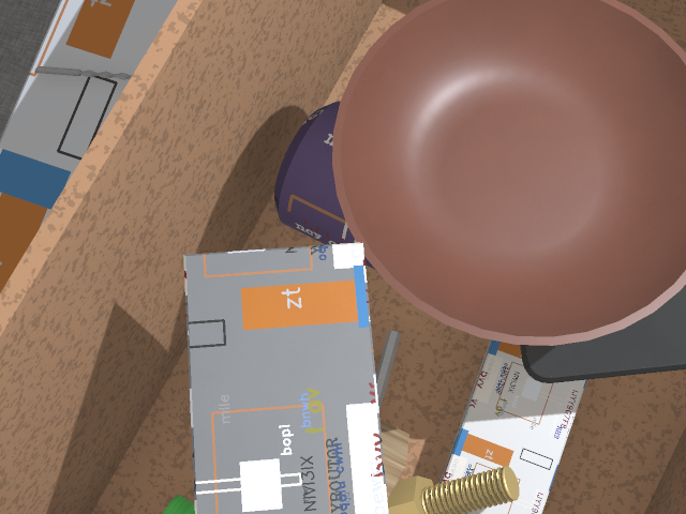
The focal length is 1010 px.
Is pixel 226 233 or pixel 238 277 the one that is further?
pixel 226 233

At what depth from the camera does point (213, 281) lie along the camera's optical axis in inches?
13.60

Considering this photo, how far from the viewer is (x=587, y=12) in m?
0.382

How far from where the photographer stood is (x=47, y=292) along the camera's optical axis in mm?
336

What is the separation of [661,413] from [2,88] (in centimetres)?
119.8

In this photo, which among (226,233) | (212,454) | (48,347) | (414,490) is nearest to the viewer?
(212,454)

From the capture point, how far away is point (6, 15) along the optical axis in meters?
1.486

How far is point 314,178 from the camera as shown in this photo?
45.3cm

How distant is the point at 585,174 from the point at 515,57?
0.054 meters

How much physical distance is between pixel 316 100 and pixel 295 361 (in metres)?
0.231

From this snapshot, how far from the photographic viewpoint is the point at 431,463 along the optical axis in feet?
1.687

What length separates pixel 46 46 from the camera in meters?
0.577

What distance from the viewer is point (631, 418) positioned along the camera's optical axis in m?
0.513

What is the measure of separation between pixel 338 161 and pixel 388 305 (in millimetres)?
183

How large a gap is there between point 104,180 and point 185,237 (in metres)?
0.111

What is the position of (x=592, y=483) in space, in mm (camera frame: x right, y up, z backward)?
(125, -114, -507)

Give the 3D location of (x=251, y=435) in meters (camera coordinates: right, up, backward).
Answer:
(-0.030, -0.059, -0.332)

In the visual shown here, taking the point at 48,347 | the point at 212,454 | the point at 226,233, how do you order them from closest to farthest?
the point at 212,454
the point at 48,347
the point at 226,233

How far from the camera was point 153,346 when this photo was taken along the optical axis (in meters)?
0.479

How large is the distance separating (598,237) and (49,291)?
0.645ft

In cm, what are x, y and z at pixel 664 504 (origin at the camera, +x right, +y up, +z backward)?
(15.1, -11.7, -47.5)

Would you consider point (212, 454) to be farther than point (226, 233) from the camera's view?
No
